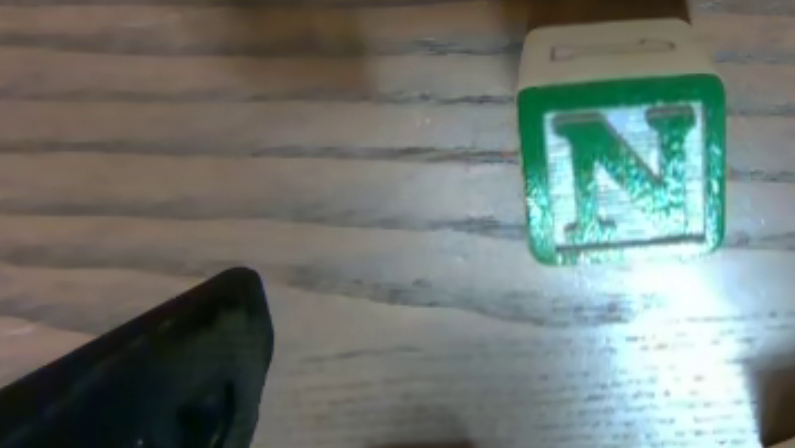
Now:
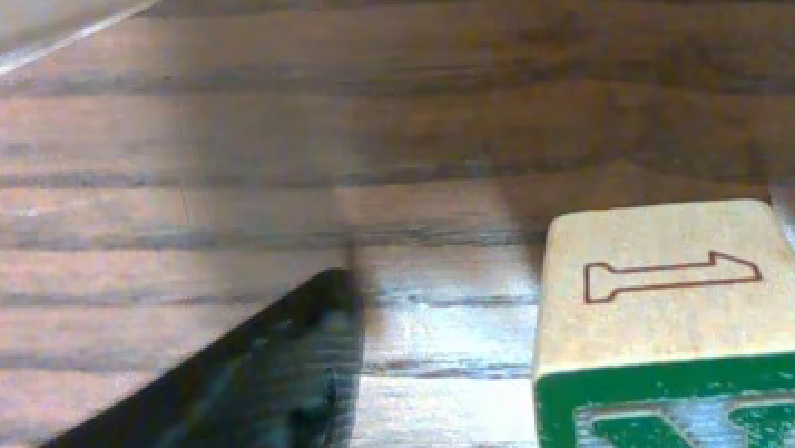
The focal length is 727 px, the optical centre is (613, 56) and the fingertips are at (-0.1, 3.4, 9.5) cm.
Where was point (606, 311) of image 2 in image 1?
[565, 63]
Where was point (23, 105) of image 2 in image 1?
out of view
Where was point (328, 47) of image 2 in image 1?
out of view
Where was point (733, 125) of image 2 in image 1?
out of view
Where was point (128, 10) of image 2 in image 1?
out of view
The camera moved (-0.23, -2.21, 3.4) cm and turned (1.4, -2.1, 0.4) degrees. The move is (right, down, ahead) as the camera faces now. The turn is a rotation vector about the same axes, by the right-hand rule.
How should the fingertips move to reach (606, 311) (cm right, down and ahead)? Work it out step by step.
Match in image 1: (565, 63)
Lens distortion: small
Without the rotation = (565, 63) rotated by (-1.4, 2.1, -0.4) degrees = (592, 81)
Parallax in y = 81 - 311 = -230 px
Pixels from centre = 81 - 56 = 25 px
Depth = (focal length · move down - pixels from centre · move ahead) / parallax = (727 · (-2.21) - 25 · 3.4) / (-230) = (-1606.67 - 85) / (-230) = -1691.67 / (-230) = 7.4 cm
Right of the camera = (x - centre x) · depth / focal length = (606 - 613) · 7.4 / 727 = -0.1 cm
Down from the camera = (y - centre y) · depth / focal length = (311 - 56) · 7.4 / 727 = 2.6 cm
From the fingertips = (right, down, depth) - fingertips = (-0.1, 2.6, 7.4) - (-0.1, 3.4, 9.5) = (0.0, -0.8, -2.1) cm
Between the fingers? maybe
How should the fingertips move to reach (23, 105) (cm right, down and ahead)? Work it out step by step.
Match in image 1: out of view, so can't triangulate
Estimated depth ≈ 9.0 cm
Right of the camera = (x - centre x) · depth / focal length = (23 - 613) · 9.0 / 727 = -7.3 cm
Down from the camera = (y - centre y) · depth / focal length = (105 - 56) · 9.0 / 727 = 0.6 cm
From the fingertips = (right, down, depth) - fingertips = (-7.3, 0.6, 9.0) - (-0.1, 3.4, 9.5) = (-7.2, -2.8, -0.5) cm
Between the fingers? no
